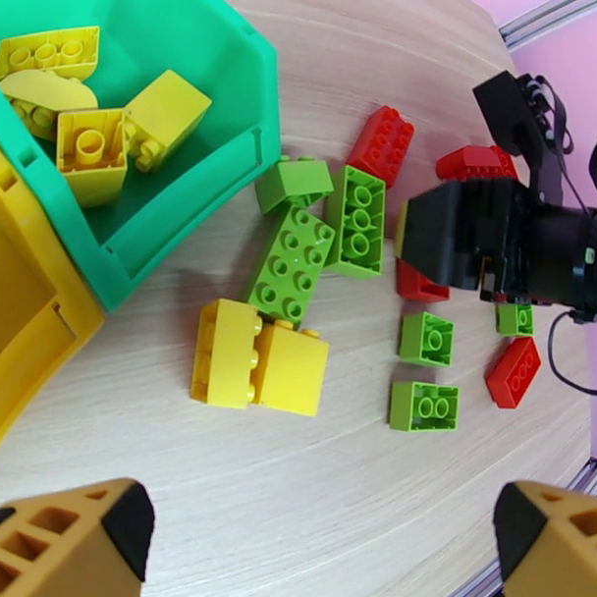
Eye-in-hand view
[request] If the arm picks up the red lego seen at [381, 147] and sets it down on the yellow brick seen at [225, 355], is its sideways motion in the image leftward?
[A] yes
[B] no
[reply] A
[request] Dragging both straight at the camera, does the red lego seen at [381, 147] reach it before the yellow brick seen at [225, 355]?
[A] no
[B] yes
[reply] A
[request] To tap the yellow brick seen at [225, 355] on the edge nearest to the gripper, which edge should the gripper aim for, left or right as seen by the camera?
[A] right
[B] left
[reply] A
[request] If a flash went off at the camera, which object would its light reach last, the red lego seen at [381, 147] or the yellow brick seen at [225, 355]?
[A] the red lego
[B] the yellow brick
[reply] A
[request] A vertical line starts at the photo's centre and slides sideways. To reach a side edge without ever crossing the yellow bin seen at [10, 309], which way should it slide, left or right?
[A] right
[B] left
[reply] A
